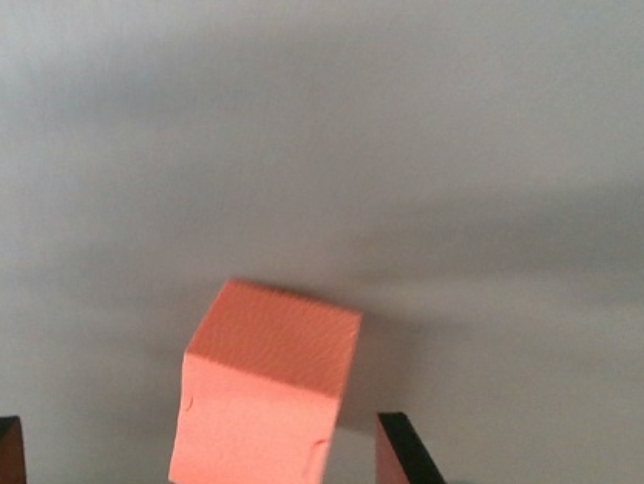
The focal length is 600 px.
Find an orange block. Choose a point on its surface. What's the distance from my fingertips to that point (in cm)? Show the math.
Where the fingertips would meet: pixel (200, 424), depth: about 16.4 cm
Orange block: pixel (269, 357), depth: about 20.4 cm
Ahead = object depth - fingertip depth = 20.4 - 16.4 = 4.0 cm
Right of the fingertips: about 2.1 cm
Down from the fingertips: about -0.8 cm
Straight-line distance = sqrt(ahead^2 + right^2 + down^2) = sqrt(4.0^2 + 2.1^2 + (-0.8)^2) = 4.6 cm
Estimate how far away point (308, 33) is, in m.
0.215
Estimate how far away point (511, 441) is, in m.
0.247
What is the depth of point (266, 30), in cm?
21.7
